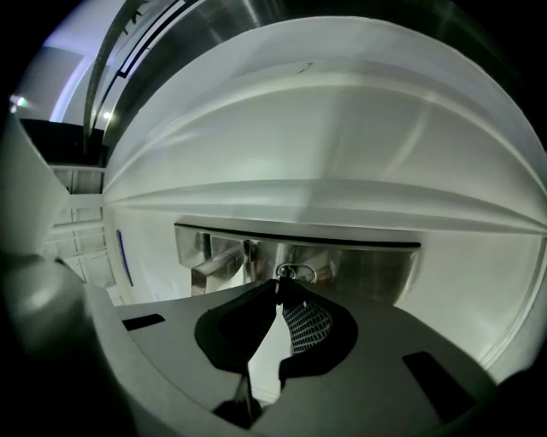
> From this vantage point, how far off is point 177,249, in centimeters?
18.0 cm.
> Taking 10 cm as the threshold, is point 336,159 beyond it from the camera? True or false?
False.
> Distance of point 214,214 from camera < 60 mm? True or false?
False.
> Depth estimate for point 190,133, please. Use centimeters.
9.5 cm.
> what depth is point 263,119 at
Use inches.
3.1 in.
